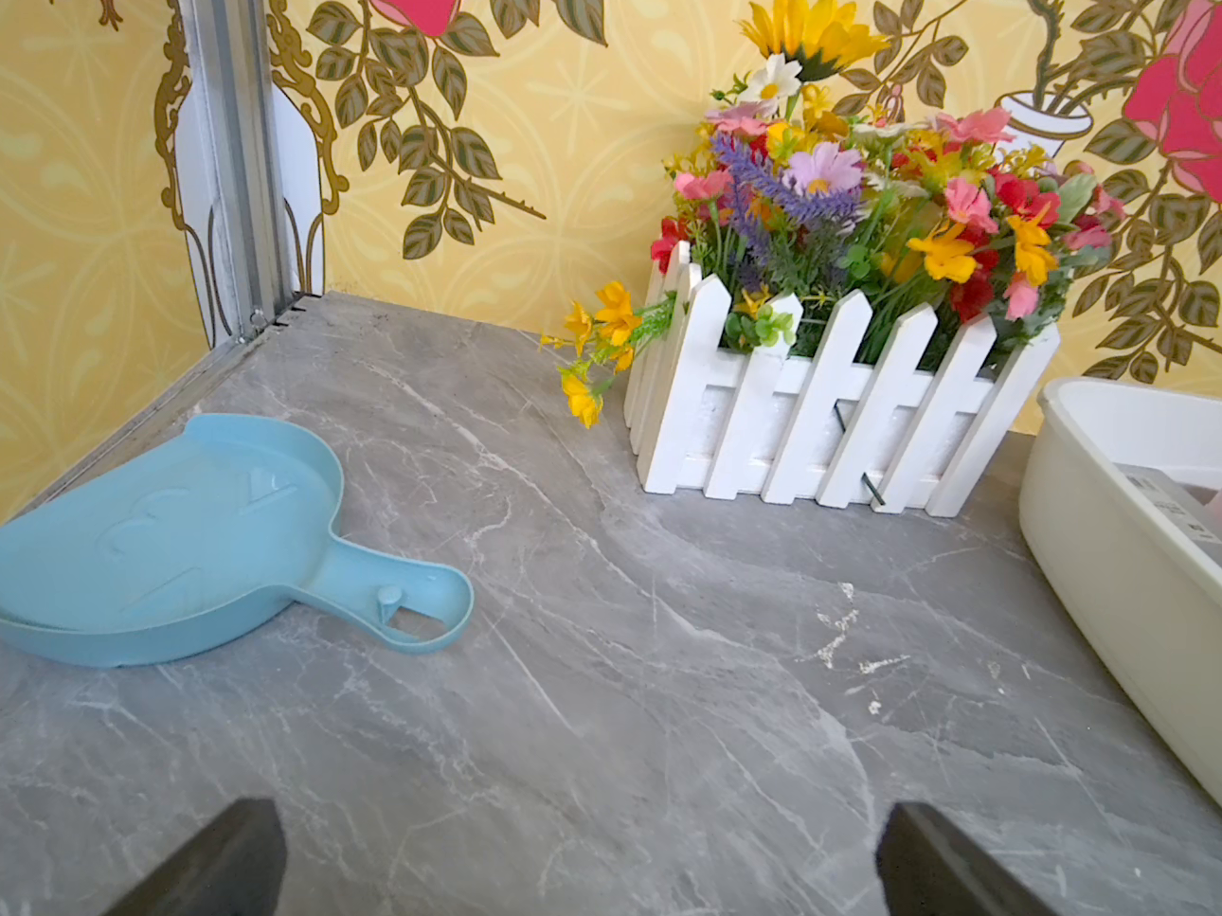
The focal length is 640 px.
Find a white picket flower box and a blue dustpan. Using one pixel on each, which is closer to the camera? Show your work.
White picket flower box: pixel (769, 425), depth ≈ 34.9 cm
Blue dustpan: pixel (132, 575), depth ≈ 26.1 cm
Comparison: 26.1 < 34.9
Closer to the camera: blue dustpan
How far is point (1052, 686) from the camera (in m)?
0.295
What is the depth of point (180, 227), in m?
0.434
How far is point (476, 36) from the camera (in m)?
0.431
